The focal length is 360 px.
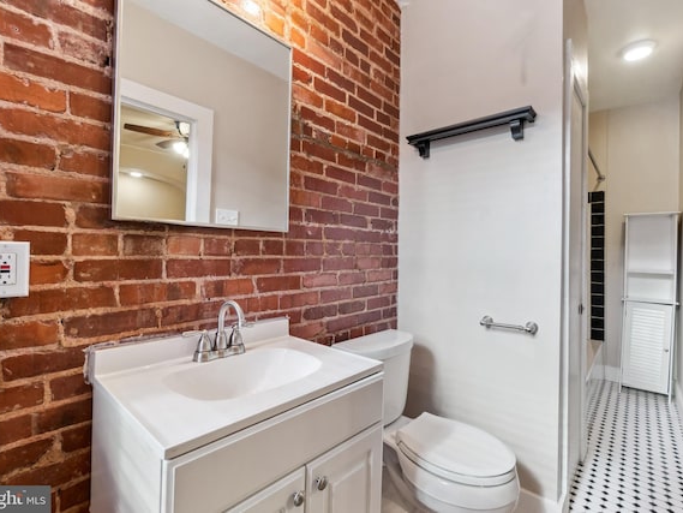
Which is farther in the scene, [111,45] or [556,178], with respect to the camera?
[556,178]

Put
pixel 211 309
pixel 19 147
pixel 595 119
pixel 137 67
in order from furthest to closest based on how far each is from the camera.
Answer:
pixel 595 119, pixel 211 309, pixel 137 67, pixel 19 147

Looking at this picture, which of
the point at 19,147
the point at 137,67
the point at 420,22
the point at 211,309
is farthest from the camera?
the point at 420,22

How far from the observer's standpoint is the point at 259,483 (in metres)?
0.79

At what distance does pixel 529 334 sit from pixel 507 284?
245 millimetres

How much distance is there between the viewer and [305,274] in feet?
5.05

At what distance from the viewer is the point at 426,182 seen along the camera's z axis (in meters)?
1.95

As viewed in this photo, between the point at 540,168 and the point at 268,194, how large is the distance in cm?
119

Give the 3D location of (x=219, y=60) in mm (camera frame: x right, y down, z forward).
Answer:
(-428, -687, 1259)

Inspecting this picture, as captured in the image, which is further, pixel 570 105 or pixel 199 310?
pixel 570 105

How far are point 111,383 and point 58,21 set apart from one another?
0.93 m

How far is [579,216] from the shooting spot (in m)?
1.83

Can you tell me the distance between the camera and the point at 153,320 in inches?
42.9

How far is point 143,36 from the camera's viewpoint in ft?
3.46

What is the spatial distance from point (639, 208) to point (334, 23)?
3.36 m

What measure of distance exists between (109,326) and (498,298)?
1.56 meters

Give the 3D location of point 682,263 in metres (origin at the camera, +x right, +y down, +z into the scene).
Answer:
(2.84, 0.06, 2.87)

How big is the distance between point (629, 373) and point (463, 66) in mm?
3110

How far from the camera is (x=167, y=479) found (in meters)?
0.65

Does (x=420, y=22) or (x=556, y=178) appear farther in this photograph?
(x=420, y=22)

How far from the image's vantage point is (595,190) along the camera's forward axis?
347 cm

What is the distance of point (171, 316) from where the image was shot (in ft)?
3.71

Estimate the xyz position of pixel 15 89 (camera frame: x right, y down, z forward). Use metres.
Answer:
(-0.77, -0.39, 0.86)
